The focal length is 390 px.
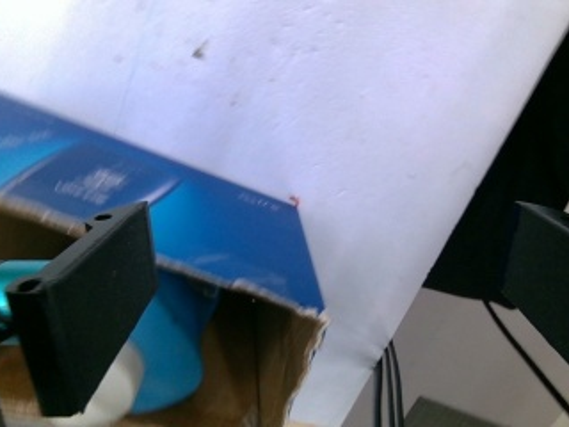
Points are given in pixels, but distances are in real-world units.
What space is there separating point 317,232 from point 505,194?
0.246 metres

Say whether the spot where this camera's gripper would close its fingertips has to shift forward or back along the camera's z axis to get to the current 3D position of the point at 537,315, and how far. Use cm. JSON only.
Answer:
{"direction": "back", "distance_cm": 2.5}

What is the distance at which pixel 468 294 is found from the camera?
482 mm

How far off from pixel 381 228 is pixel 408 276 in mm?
57

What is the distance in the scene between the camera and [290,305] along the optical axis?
0.168 m

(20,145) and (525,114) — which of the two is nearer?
(20,145)

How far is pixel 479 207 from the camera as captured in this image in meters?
0.430

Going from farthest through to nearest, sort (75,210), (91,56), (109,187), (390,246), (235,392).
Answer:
(390,246) → (91,56) → (235,392) → (109,187) → (75,210)

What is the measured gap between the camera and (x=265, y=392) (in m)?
0.228

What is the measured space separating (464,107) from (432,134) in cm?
3.3

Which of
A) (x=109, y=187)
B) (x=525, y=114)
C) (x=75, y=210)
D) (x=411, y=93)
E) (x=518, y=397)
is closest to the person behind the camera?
(x=75, y=210)

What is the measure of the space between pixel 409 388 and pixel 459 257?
85.8cm

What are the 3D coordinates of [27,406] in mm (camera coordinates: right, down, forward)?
(-120, 91, 182)

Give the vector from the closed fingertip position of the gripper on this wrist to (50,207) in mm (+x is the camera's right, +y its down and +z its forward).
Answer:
(-103, -10, 38)

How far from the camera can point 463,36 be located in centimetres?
29.4

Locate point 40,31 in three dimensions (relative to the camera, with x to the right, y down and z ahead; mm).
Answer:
(-172, -129, 274)

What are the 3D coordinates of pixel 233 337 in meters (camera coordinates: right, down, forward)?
(-0.037, 0.091, 0.284)

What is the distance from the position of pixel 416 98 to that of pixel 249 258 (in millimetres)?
204

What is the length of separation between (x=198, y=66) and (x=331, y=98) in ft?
0.341

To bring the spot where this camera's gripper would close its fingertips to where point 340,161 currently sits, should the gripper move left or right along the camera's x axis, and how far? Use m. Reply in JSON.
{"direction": "right", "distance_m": 0.034}

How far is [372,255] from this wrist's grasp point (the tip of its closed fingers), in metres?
0.246

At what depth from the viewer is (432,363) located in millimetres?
1118

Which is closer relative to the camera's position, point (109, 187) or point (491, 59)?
point (109, 187)

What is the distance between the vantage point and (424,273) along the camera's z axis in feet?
1.174

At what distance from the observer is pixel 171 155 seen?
30.7 centimetres

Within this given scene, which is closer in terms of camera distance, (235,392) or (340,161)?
(235,392)

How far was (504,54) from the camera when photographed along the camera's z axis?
30.1 centimetres
